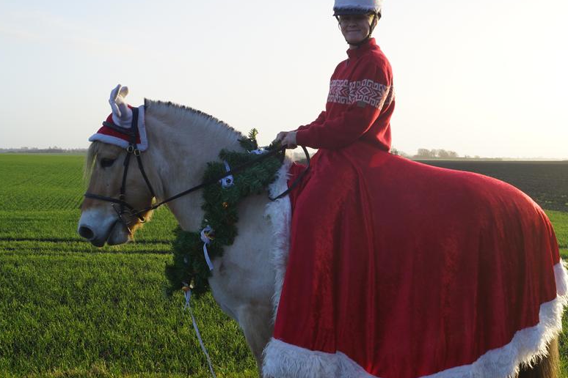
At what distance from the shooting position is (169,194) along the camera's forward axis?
16.5ft

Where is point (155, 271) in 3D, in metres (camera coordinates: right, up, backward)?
(-2.96, -1.91, -14.64)

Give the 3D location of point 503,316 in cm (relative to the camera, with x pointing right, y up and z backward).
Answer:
(152, -88, -428)

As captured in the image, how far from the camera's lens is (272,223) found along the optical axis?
449cm

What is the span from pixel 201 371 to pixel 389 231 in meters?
4.33

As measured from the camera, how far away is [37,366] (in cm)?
804

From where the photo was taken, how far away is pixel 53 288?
12.7 metres

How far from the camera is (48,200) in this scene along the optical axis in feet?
115

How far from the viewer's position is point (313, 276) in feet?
13.8

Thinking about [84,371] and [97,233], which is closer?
[97,233]

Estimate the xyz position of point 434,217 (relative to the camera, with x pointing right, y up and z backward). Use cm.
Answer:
(104, -19, -428)

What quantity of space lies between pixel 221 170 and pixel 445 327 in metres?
2.00

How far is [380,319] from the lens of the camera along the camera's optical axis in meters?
4.29

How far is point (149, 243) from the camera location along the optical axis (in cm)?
1992

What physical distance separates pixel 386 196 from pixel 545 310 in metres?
1.46

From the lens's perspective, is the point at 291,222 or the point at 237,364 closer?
the point at 291,222

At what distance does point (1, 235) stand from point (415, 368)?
769 inches

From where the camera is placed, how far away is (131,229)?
16.4 feet

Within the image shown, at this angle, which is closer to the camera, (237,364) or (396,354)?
(396,354)

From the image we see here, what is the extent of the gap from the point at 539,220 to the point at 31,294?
1035 centimetres

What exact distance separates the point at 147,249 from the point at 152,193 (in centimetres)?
1402
